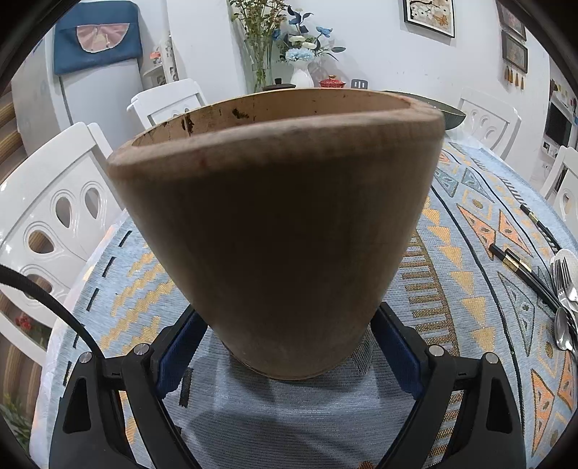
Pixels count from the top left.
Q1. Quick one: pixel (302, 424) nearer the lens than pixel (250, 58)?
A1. Yes.

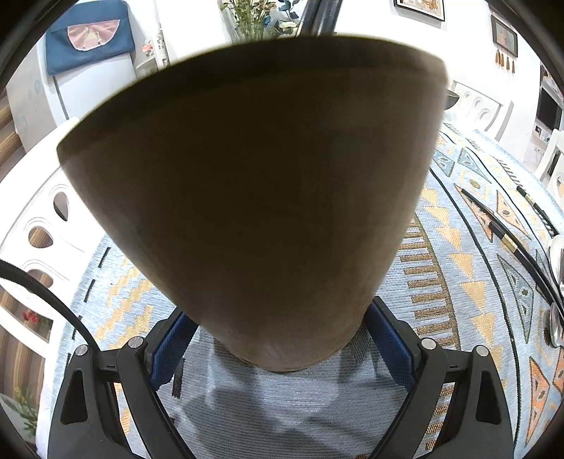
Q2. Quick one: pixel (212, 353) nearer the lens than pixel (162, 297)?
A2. Yes.

